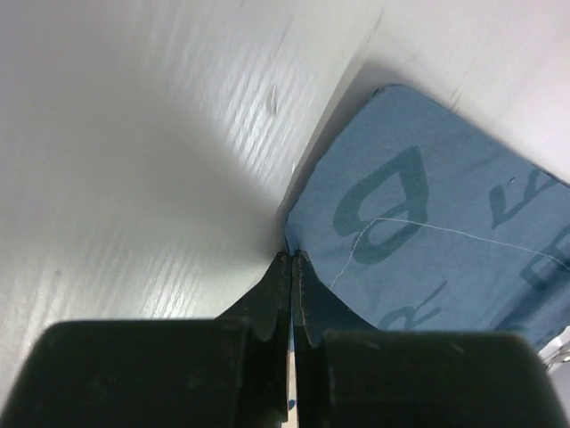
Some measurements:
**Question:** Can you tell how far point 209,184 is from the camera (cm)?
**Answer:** 11.3 cm

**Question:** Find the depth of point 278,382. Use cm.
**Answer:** 6.1 cm

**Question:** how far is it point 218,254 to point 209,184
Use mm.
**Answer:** 32 mm

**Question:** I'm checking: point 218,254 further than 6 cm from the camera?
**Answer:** yes

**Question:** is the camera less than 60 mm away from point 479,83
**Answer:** no

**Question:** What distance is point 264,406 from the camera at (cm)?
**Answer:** 5.8 cm

